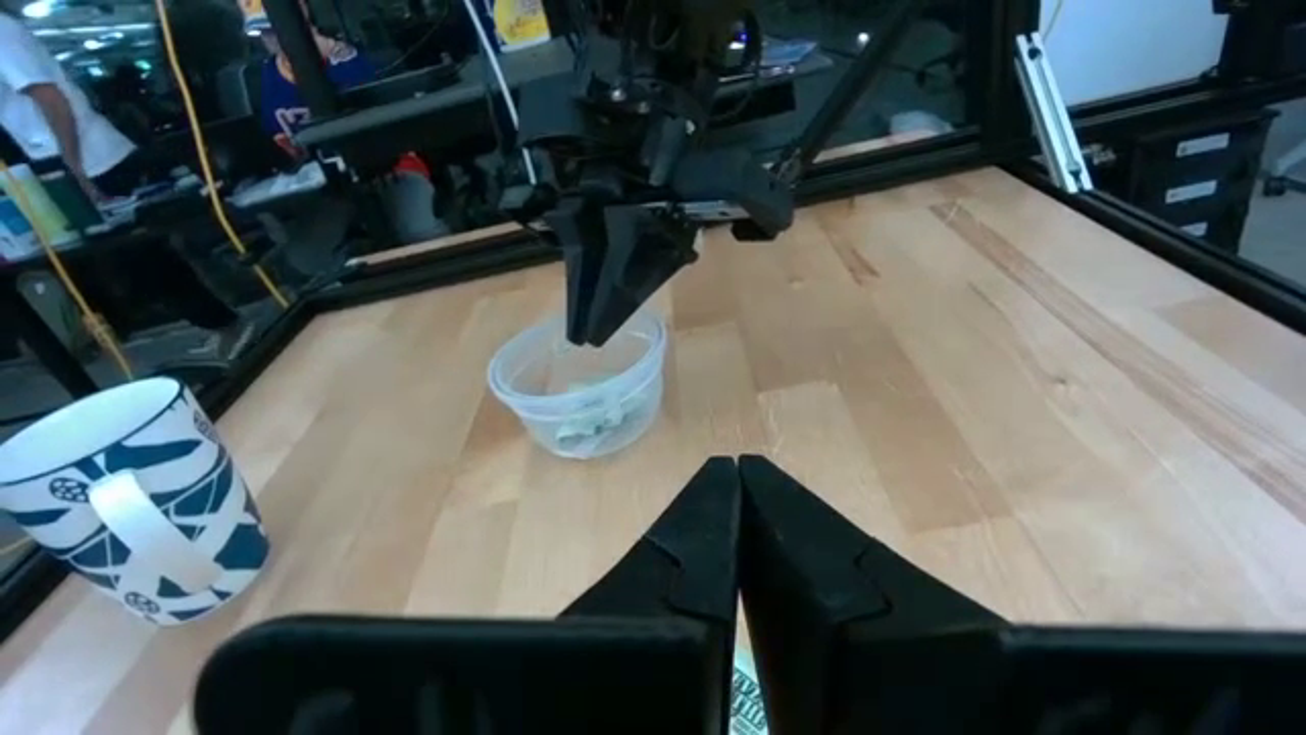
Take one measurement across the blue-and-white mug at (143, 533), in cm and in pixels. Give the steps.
Actual span ≈ 12.5 cm
Edge pixels: (72, 405), (191, 619)
Span in pixels = √((191 - 72)² + (619 - 405)²) = 245 px
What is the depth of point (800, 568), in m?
0.07
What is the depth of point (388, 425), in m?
0.47
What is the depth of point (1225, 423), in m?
0.30
